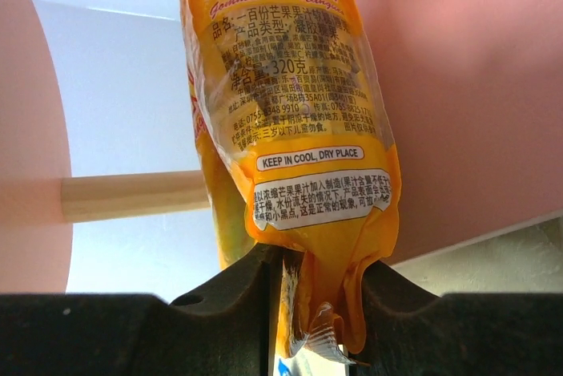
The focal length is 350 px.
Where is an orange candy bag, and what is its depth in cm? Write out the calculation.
Position in the image: (279, 59)
Edge pixels: (237, 188), (395, 146)
Size in the image = √((395 − 237)² + (188 − 146)²) = 163 px
Real size ≈ 5.3 cm
Distance = focal length × real size ÷ size in the image = 350 × 5.3 ÷ 163 = 11.4 cm
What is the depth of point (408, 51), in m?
0.138
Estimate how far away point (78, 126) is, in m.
0.529
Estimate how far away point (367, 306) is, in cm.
6.8
